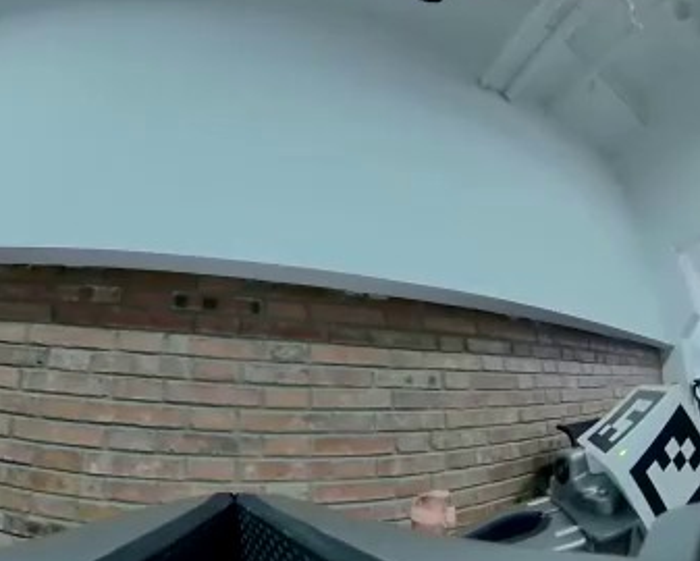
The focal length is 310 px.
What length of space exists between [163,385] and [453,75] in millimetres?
2073

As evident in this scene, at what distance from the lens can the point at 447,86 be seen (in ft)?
5.291

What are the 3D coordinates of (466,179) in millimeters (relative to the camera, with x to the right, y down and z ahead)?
(453, -387, 1253)

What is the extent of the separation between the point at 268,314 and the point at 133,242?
393 mm

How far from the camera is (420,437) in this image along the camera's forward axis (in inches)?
34.61

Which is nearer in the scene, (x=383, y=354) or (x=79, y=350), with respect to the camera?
(x=79, y=350)

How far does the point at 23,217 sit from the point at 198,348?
0.561 meters

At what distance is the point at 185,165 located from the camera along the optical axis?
741 millimetres

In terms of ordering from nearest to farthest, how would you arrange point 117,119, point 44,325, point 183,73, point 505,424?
point 44,325 → point 117,119 → point 183,73 → point 505,424

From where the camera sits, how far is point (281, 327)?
0.820 m

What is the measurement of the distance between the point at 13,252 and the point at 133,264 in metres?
0.315

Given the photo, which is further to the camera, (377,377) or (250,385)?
(377,377)

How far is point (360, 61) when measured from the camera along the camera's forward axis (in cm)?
135.3

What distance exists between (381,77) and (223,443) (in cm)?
152.8

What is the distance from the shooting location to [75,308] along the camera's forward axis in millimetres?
586

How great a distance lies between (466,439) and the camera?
0.956 m

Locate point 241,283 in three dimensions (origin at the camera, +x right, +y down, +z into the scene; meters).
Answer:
(-0.289, 0.003, 0.822)

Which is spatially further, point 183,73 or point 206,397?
point 183,73

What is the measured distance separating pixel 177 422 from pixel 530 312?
123.5 cm

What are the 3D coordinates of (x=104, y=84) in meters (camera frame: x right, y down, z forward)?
(-0.719, -0.690, 0.754)

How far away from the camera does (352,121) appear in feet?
3.609

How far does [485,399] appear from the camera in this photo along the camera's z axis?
1.055 m

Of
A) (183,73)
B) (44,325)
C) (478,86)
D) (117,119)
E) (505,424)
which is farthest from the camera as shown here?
(478,86)
